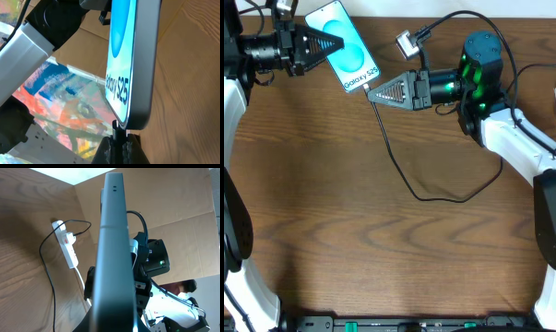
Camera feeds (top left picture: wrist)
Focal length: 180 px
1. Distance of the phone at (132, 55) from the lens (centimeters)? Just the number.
5.5
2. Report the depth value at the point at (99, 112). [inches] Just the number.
43.1
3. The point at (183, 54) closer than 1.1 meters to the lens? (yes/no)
Yes.
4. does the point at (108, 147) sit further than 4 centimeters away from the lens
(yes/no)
Yes.
